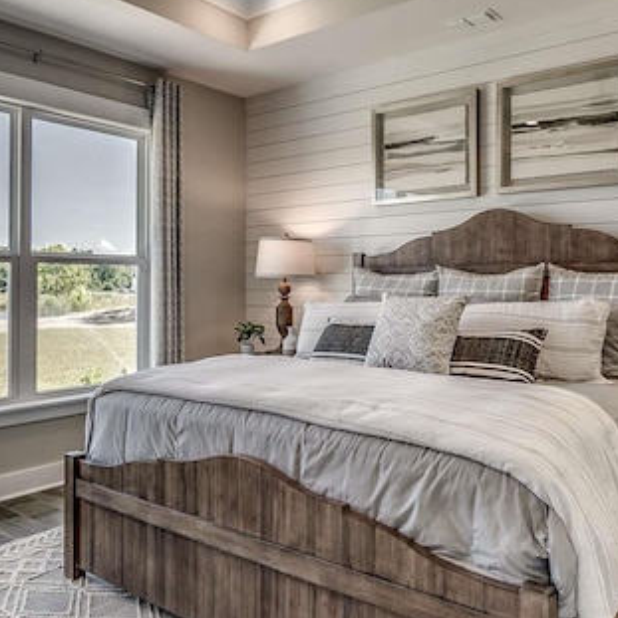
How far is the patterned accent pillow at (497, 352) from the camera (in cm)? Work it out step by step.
Edges: (452, 348), (539, 356)
True span ≈ 35.0 cm
Span in pixels = √((539 − 452)² + (356 − 348)²) = 87 px
Focal length ≈ 670 px
Distance = focal length × true span ÷ span in pixels = 670 × 35.0 ÷ 87 = 269.5 cm
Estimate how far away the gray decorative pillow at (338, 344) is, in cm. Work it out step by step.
Edges: (317, 340), (369, 344)
True span ≈ 25.3 cm
Span in pixels = √((369 − 317)² + (344 − 340)²) = 52 px
Distance = focal length × true span ÷ span in pixels = 670 × 25.3 ÷ 52 = 326.0 cm
